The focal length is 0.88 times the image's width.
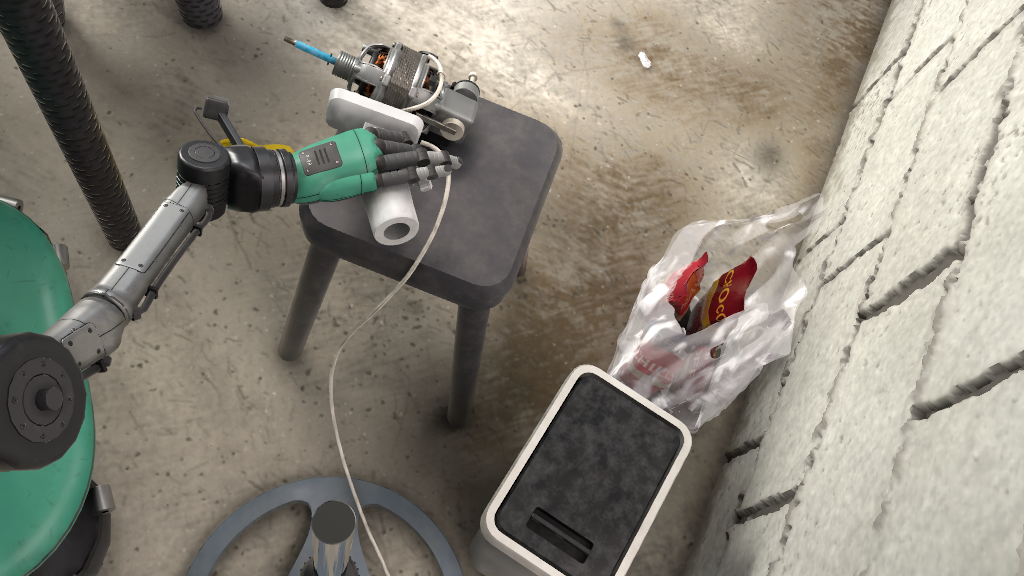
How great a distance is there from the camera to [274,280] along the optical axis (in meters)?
1.488

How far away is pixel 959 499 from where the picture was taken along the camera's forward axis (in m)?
0.784

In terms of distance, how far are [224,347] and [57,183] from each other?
1.310 ft

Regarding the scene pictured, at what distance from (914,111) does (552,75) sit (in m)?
0.662

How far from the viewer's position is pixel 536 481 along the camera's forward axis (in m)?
1.067

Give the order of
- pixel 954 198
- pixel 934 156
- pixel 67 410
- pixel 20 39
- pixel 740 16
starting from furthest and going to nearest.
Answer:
pixel 740 16, pixel 934 156, pixel 954 198, pixel 20 39, pixel 67 410

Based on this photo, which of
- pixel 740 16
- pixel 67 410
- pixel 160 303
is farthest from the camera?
pixel 740 16

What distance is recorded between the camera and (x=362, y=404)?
1.432 metres

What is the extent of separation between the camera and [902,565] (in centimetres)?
81.8

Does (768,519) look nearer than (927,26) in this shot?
Yes

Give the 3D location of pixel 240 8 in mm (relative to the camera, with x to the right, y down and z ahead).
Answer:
(-509, -524, 1696)

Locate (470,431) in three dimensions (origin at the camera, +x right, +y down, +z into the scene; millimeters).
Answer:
(-66, 230, 1447)

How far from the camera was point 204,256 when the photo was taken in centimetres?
148.2

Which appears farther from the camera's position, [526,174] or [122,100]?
[122,100]

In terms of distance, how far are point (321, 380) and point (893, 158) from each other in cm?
97.9

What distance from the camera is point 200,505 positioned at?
132.4 cm

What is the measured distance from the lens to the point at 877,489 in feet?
3.069

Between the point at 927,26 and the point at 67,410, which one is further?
the point at 927,26

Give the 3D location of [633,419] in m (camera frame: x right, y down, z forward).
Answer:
(0.151, 0.163, 1.123)

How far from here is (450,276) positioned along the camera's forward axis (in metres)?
1.066

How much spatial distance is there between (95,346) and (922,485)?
2.434 feet

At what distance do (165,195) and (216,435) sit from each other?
425 millimetres

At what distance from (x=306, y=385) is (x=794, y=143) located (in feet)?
3.514
